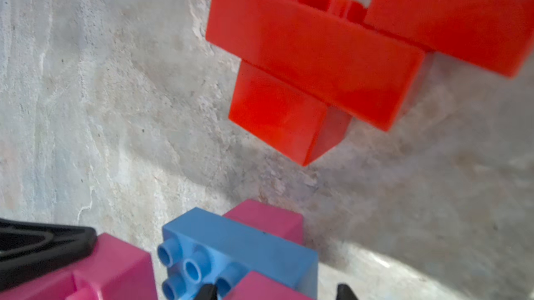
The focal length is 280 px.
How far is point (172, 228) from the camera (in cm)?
11.5
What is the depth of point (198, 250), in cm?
10.7
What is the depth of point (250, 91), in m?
0.088
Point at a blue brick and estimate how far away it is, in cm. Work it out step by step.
Pixel: (210, 249)
Opposite edges: (159, 256), (315, 251)
Apparent size = √((315 - 159)² + (256 - 251)²) = 156 px
True size ≈ 6.3 cm
Depth = focal length × true size / apparent size = 280 × 6.3 / 156 = 11.3 cm
